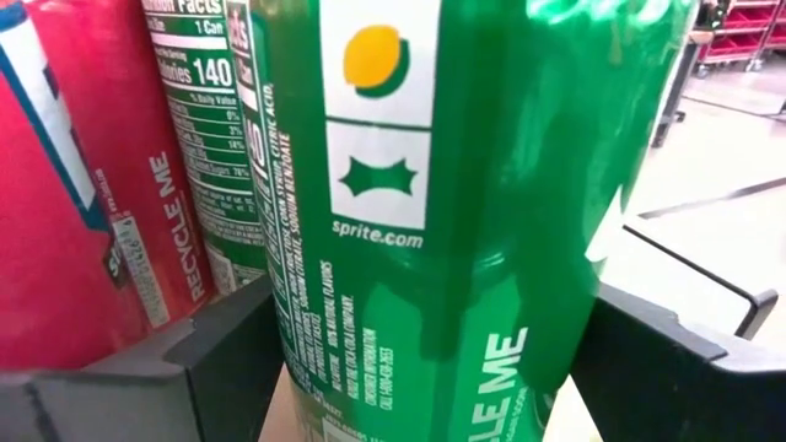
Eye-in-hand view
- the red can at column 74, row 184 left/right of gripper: Left
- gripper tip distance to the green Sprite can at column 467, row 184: 6.3 cm
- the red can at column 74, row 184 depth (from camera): 7.7 cm
